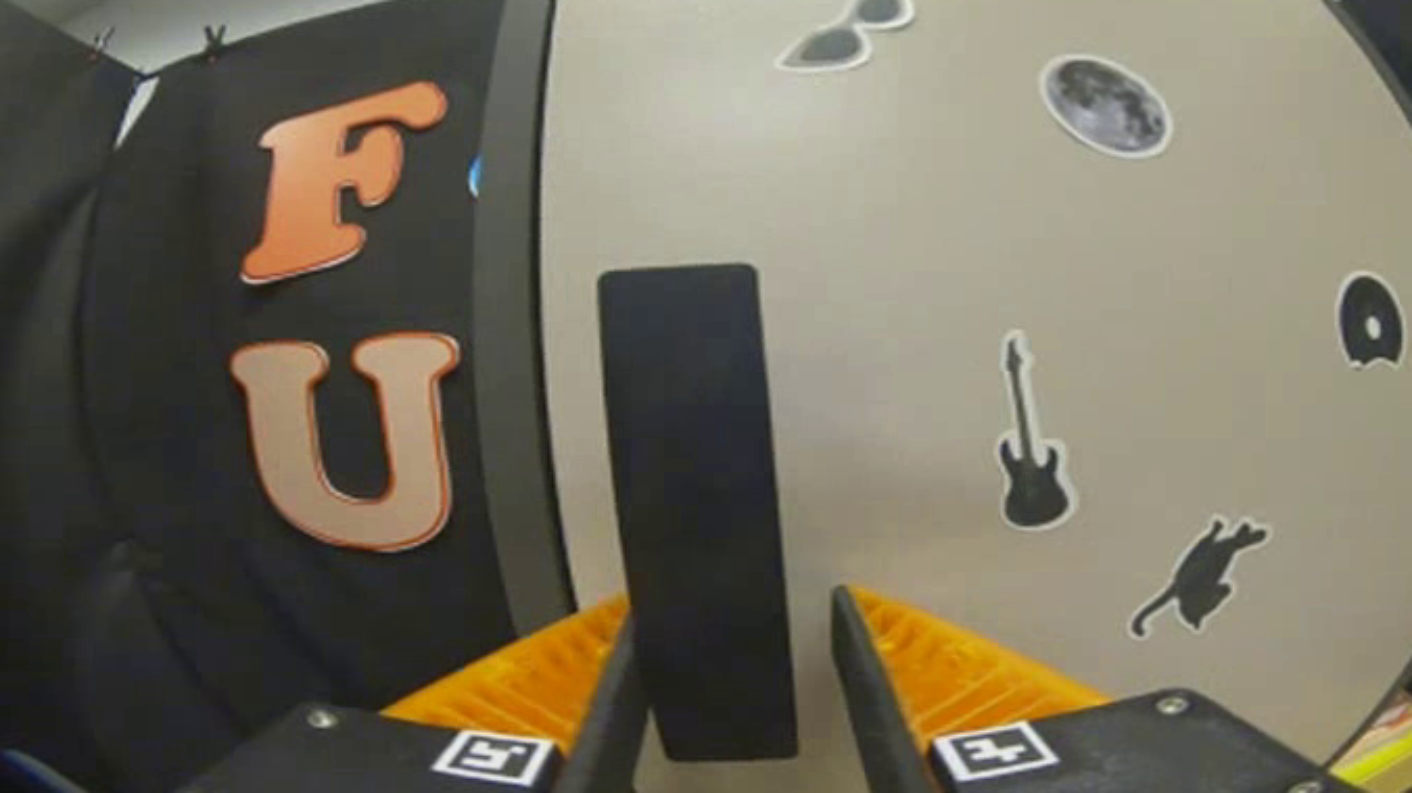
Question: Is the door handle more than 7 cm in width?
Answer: No.

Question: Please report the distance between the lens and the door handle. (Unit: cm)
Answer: Approximately 12.7 cm.

